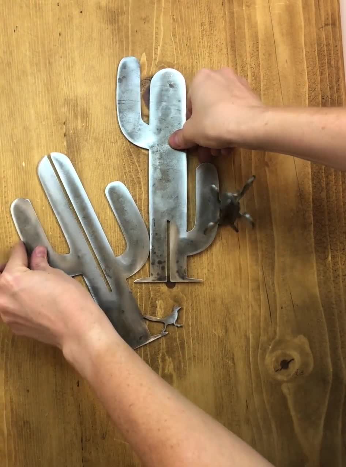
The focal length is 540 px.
- How long is the metal cactus sculpture at pixel column 167, row 171 in actual size? Round it.
- 30 cm.
- camera to the metal cactus sculpture at pixel column 167, row 171 distance pls
Round it.
- 70 cm.
